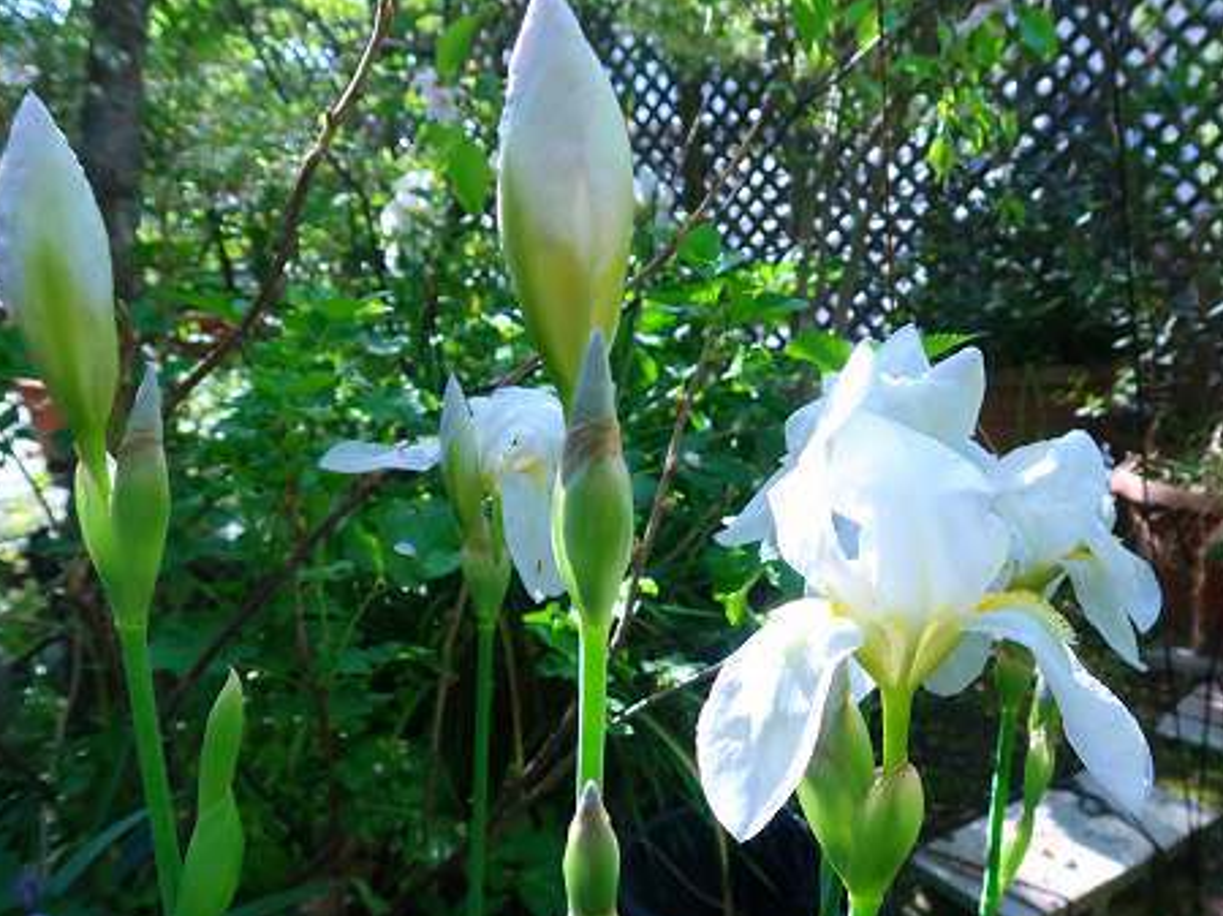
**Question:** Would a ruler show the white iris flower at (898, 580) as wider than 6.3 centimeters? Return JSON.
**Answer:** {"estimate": true}

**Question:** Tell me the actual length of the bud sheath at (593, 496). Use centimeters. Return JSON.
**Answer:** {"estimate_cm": 5.4}

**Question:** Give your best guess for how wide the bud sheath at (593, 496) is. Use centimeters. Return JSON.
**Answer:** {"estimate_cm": 1.4}

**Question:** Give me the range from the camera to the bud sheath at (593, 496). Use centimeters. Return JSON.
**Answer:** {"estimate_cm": 24.3}

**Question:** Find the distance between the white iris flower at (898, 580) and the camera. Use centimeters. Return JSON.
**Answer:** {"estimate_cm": 25.2}

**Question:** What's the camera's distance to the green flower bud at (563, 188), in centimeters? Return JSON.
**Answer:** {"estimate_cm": 24.7}

